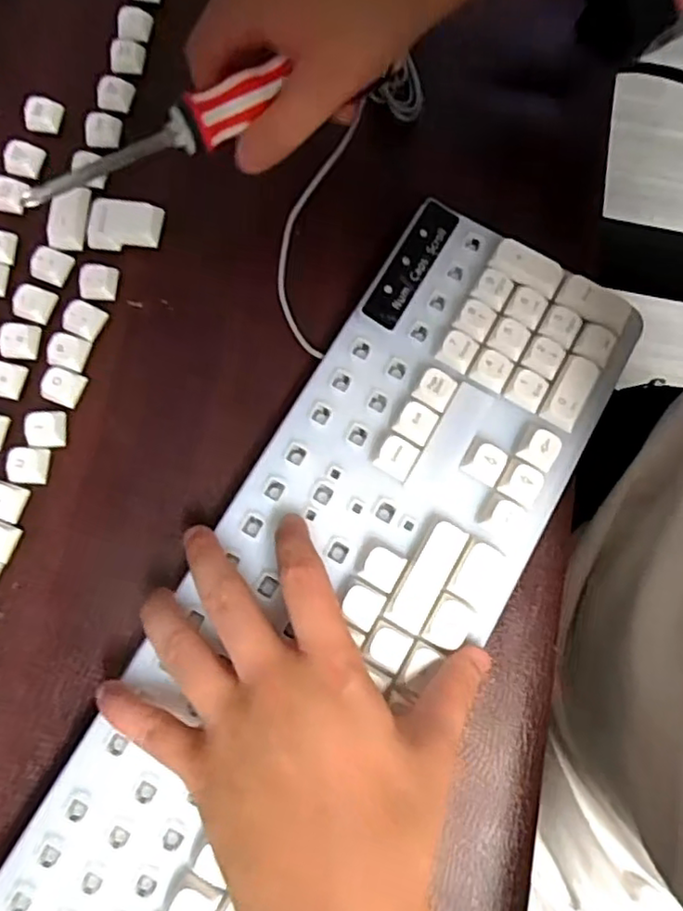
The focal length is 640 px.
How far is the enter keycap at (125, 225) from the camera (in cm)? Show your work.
Edge pixels: (87, 225), (163, 225)
Physical size ≈ 4.0 cm
Size in the image = 163 − 87 = 76 px
Distance = focal length × physical size ÷ size in the image = 640 × 4.0 ÷ 76 = 33.7 cm
